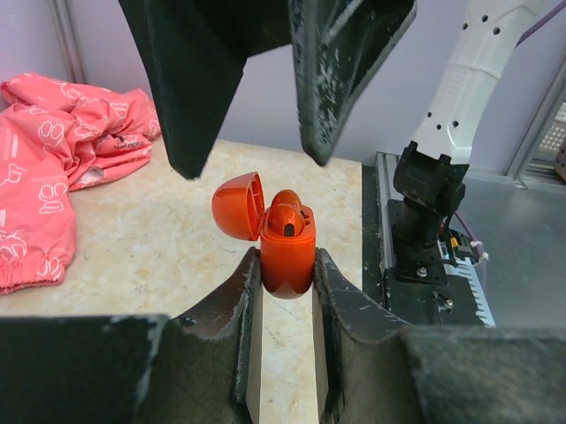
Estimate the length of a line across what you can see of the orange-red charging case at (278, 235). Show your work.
Physical span ≈ 4.7 cm
Opposite edges: (234, 178), (312, 279)
Span in the image = √((312 − 234)² + (279 − 178)²) = 128 px
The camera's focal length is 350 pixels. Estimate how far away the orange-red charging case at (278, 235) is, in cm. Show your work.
Distance = focal length × physical span ÷ span in the image = 350 × 4.7 ÷ 128 = 12.9 cm
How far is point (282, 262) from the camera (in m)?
0.12
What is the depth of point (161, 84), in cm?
12.7
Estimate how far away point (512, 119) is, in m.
0.69
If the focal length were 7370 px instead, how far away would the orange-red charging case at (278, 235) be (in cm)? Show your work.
Distance = focal length × physical span ÷ span in the image = 7370 × 4.7 ÷ 128 = 270.6 cm
